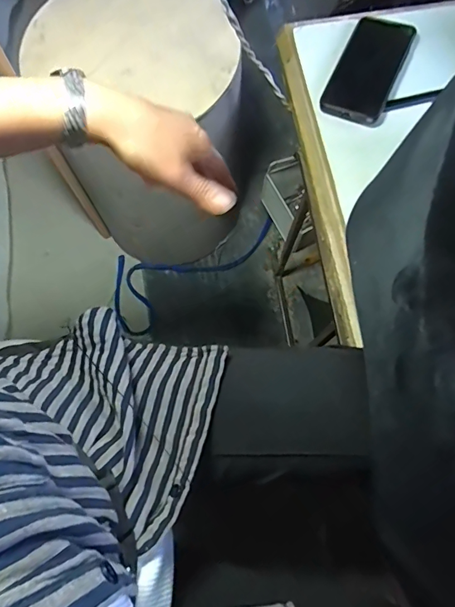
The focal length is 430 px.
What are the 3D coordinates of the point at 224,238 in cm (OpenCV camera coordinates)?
(-0.6, -14.6, 96.5)

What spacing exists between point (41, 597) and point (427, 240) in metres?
0.264

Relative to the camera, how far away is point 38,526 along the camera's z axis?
17.9 cm

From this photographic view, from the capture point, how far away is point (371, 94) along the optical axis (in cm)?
52.8

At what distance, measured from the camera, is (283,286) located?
937mm

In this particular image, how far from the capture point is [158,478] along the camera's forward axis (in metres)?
0.372

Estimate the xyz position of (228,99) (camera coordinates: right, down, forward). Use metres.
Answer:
(0.001, -0.282, 0.592)

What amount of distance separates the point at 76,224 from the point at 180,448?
759 millimetres

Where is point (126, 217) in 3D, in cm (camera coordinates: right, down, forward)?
(-23.2, -19.6, 98.2)

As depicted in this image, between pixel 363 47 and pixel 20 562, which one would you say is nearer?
pixel 20 562

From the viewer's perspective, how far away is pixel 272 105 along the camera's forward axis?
3.504 feet

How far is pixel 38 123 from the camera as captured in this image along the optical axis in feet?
0.926

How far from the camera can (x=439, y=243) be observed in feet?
0.846

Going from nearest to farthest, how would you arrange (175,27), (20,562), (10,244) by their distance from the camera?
(20,562) < (175,27) < (10,244)

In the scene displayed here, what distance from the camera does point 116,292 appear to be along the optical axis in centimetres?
96.8

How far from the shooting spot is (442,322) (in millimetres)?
251

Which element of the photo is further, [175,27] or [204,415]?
[175,27]

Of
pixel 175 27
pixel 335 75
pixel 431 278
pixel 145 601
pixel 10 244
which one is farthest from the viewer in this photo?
pixel 10 244

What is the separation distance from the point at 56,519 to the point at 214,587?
0.313 metres

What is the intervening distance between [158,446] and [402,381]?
21.6 cm

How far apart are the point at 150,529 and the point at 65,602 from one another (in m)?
0.192

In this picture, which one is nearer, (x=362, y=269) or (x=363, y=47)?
(x=362, y=269)

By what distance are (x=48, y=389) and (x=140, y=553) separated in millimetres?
154
